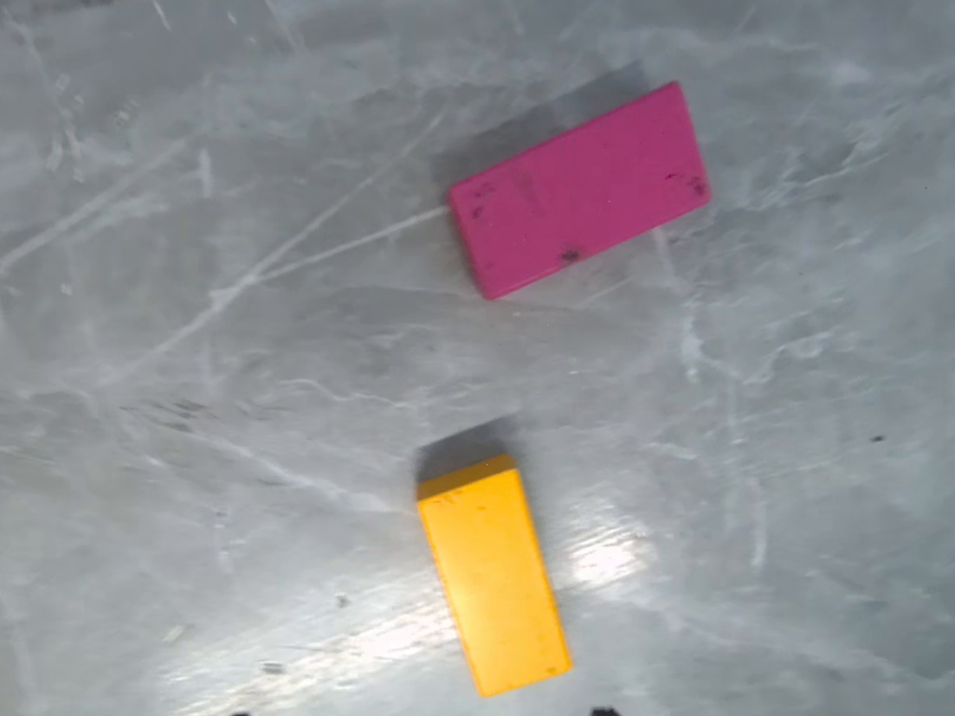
I'm curious how wide the loose amber block located at (493, 579) is.
1.1 in

How long is the loose pink block located at (582, 189) in reality?
2.4 in

What's the overall length of the loose amber block located at (493, 579)?
2.4 in

